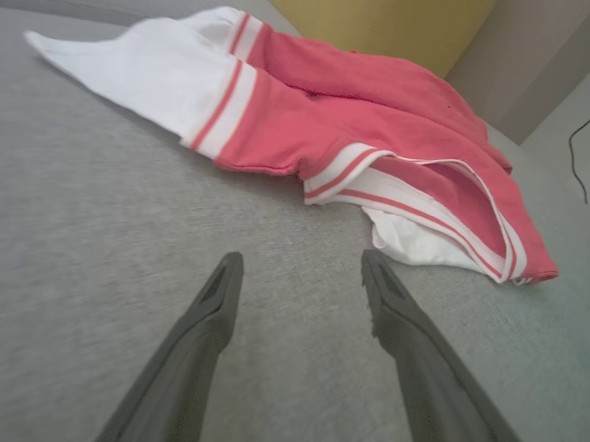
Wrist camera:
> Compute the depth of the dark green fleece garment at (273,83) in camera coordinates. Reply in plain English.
I can't answer that: there isn't a dark green fleece garment in the photo.
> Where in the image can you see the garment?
(337,135)
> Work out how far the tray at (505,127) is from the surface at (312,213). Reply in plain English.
I don't see the tray anywhere in the frame.
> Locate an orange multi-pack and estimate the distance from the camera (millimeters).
There isn't an orange multi-pack in this view.
